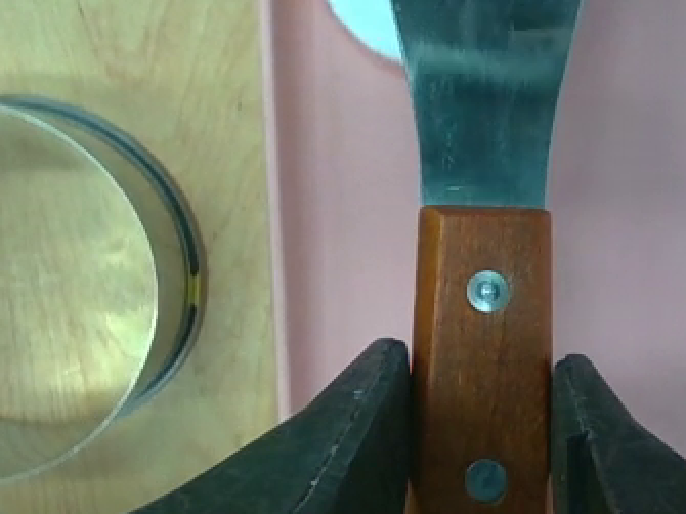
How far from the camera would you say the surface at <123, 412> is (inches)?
The depth of the surface at <123, 412> is 7.6 in.
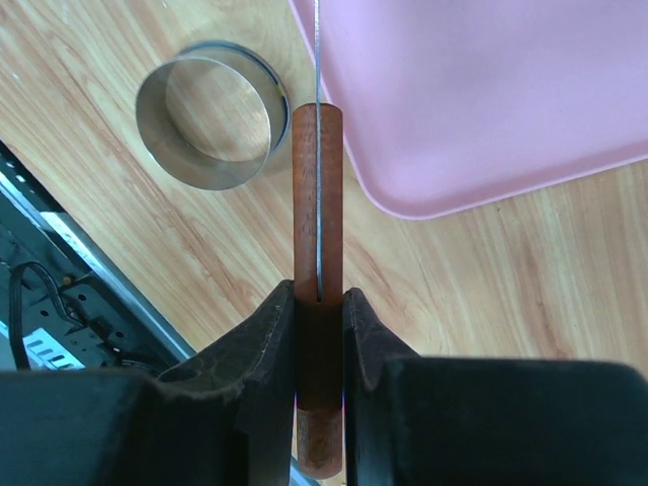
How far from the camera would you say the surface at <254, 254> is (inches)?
The depth of the surface at <254, 254> is 11.5 in.
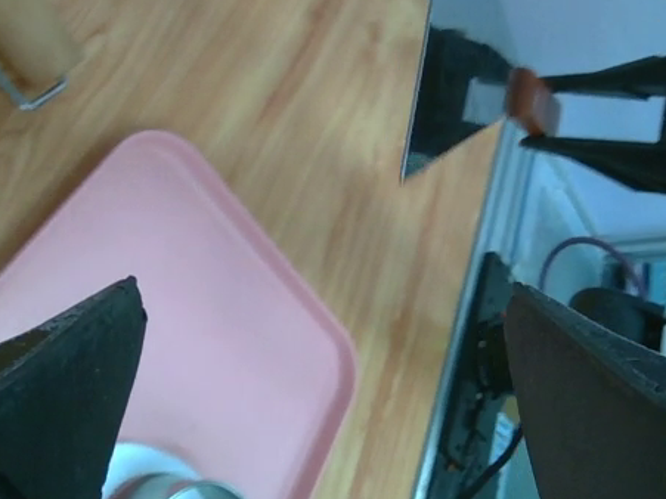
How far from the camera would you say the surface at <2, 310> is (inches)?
The depth of the surface at <2, 310> is 10.5 in.
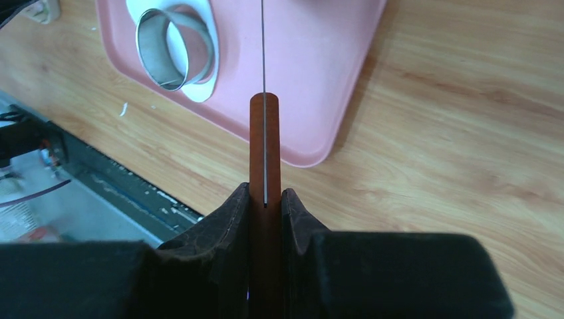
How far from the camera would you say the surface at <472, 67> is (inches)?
The depth of the surface at <472, 67> is 6.9 in.
